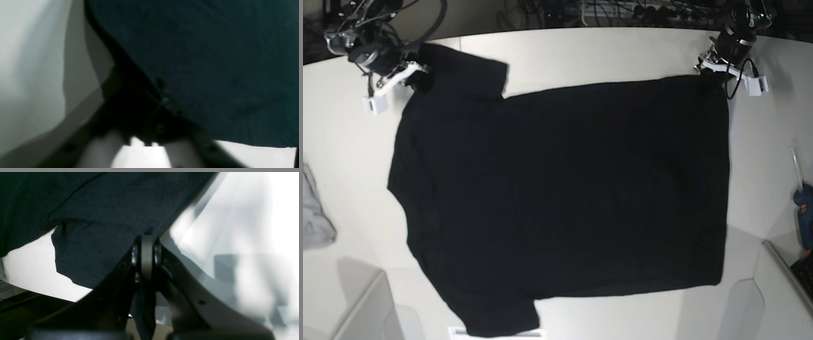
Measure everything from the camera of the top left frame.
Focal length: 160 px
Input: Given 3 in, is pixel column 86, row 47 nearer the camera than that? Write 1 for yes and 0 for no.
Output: 0
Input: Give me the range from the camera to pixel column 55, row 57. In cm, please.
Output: Looks like 9 cm.
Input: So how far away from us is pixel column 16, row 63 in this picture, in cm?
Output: About 8 cm.
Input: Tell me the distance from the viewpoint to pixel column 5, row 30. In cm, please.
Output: It's roughly 8 cm from the lens.
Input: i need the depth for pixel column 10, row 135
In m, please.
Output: 0.08 m.
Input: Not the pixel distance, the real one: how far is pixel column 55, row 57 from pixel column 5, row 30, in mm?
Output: The distance is about 28 mm.
